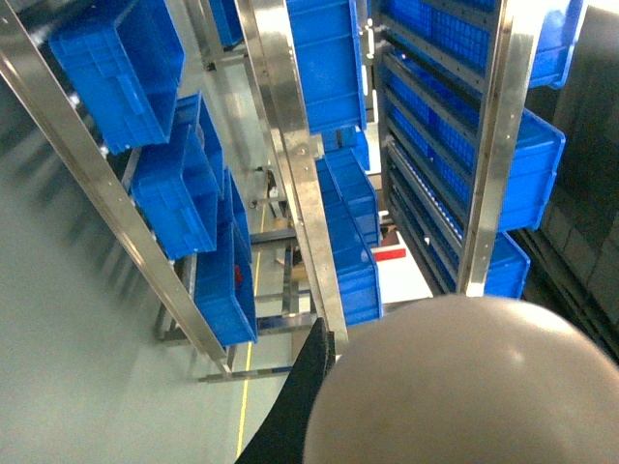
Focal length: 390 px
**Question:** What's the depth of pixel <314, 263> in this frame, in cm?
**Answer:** Approx. 132.2 centimeters.

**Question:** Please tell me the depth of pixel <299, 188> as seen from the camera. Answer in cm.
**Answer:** Approx. 111.0 centimeters.

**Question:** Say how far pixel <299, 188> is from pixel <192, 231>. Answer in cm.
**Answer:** Approx. 40.5 centimeters.

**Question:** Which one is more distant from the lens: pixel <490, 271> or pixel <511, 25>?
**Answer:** Pixel <490, 271>.

